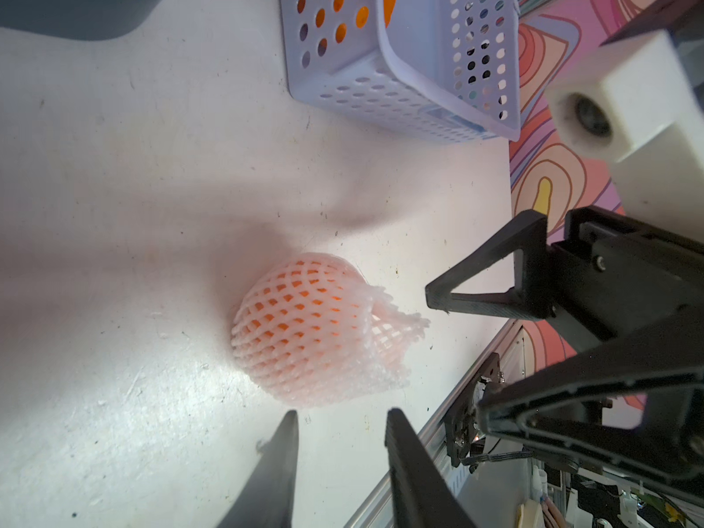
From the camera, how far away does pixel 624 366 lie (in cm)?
10.5

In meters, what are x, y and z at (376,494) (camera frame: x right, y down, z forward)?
(0.022, 0.195, 0.270)

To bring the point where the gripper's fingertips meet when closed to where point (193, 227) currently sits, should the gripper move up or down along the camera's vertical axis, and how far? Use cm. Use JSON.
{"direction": "up", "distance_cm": 6.6}

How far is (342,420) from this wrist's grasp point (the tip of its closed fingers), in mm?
153

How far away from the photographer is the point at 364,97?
0.188 m

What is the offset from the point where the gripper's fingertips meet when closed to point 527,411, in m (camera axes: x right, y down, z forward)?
(0.071, 0.005, 0.023)

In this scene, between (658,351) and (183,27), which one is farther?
(183,27)

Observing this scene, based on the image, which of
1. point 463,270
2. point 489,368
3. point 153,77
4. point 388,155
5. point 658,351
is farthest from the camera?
point 489,368

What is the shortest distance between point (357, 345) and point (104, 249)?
0.112 metres

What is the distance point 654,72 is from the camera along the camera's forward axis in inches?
3.84

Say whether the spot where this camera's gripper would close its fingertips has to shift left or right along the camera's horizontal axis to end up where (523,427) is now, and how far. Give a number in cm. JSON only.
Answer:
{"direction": "right", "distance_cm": 7.2}

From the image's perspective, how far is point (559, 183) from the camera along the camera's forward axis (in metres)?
0.579

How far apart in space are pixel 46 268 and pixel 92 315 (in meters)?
0.023

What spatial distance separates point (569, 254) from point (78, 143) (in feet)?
0.816

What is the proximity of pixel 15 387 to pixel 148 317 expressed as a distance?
0.045m

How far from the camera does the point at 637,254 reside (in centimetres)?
13.5

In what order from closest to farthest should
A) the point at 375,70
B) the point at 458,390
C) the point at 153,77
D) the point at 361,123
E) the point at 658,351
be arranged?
the point at 658,351 < the point at 153,77 < the point at 375,70 < the point at 361,123 < the point at 458,390

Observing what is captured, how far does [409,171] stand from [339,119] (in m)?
0.107

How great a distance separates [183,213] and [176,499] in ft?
0.432

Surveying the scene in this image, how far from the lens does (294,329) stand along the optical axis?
13.4cm

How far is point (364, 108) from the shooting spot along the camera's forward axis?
0.207m

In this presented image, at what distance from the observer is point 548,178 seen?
58.9 centimetres

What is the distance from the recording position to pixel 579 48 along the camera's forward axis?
52.5 cm

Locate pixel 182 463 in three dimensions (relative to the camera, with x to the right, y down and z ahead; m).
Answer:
(-0.085, 0.093, 0.146)

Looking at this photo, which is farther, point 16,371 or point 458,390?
point 458,390

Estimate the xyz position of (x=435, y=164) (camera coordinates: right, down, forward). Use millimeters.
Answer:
(97, -108, 346)

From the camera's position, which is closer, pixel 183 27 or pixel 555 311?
pixel 183 27
